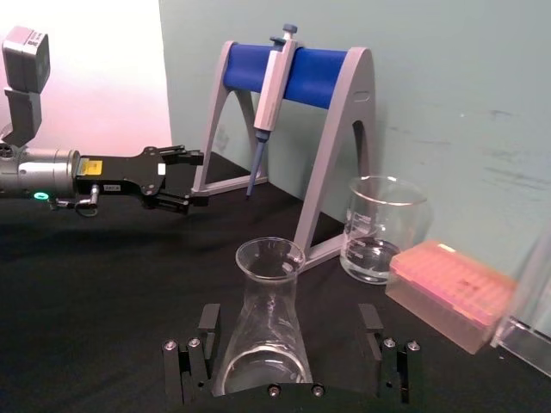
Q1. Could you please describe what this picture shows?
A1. A robot arm and another gripper are at a black work surface with laboratory items, including glassware, a pipette on a stand and a box with a pinkish-orange top.

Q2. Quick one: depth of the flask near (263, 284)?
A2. Maybe 20.5 centimetres.

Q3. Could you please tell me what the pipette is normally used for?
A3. Transferring small amounts of liquid

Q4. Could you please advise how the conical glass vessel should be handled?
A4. Gently, as glass can break

